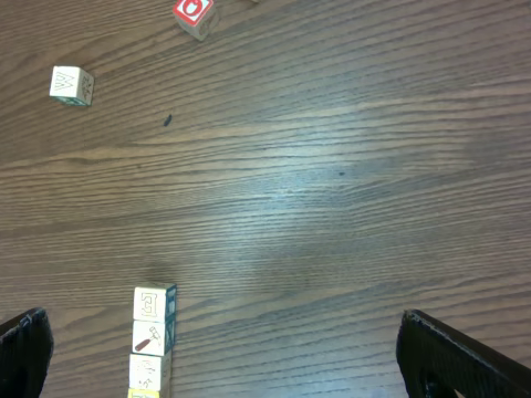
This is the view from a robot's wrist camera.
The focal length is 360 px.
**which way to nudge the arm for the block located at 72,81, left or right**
left

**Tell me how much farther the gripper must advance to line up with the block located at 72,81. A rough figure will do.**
It's 30 centimetres.

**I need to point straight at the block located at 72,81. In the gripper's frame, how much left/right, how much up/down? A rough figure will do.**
The gripper should go 15 centimetres to the left and 3 centimetres up.

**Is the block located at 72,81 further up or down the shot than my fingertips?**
In the shot, the block located at 72,81 appears further up.

